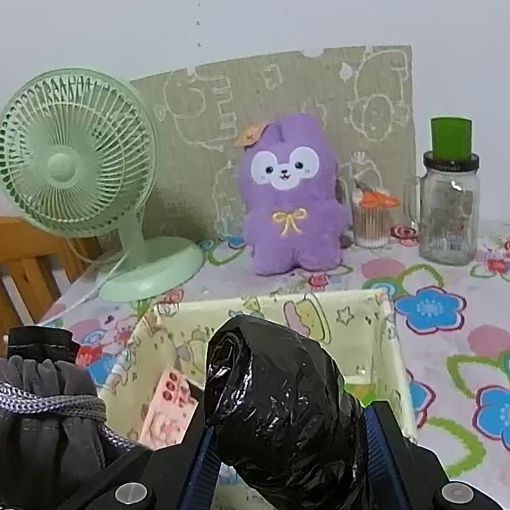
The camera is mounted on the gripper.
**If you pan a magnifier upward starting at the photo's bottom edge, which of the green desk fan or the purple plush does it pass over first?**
The purple plush.

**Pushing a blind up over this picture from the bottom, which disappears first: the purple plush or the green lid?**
The purple plush.

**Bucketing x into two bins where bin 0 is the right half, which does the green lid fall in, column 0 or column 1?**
Column 0.

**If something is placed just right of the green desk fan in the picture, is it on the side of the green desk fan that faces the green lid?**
Yes.

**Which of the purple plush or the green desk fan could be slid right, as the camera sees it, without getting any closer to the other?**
The purple plush.

